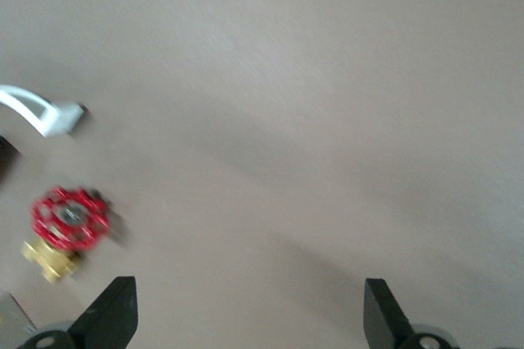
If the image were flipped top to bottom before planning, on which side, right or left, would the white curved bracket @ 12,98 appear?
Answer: left
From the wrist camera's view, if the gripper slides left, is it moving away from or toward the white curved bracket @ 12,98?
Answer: toward
